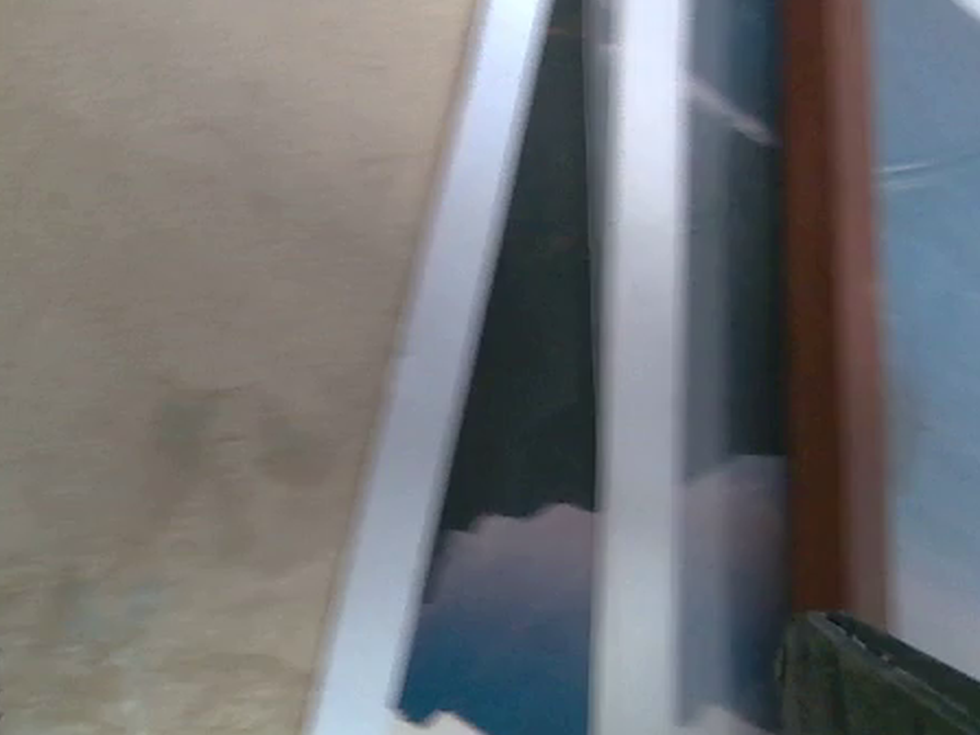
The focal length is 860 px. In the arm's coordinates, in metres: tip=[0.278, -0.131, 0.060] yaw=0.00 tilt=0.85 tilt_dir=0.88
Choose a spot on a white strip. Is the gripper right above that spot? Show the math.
White strip: at (399, 512)
Where the gripper would land: (210, 622)
Offset right in the image ≈ 0.036 m
Offset up in the image ≈ 0.017 m
Image right, in the arm's axes = (cos(yaw), sin(yaw)) = (cos(0.00), sin(0.00)) = (1.000, 0.000)
Image up, in the arm's axes = (-sin(yaw), cos(yaw)) = (0.000, 1.000)
Move = offset right × image right + offset up × image up = 0.036 × (1.000, 0.000) + 0.017 × (0.000, 1.000) = (0.036, 0.017) m
Target = tip + move = (0.278, -0.131) + (0.036, 0.017) = (0.314, -0.114) m
Distance to move = √(0.036² + 0.017²) = 0.040 m
Lined up (within 0.02 m)? 0.040 ≥ 0.02, so no
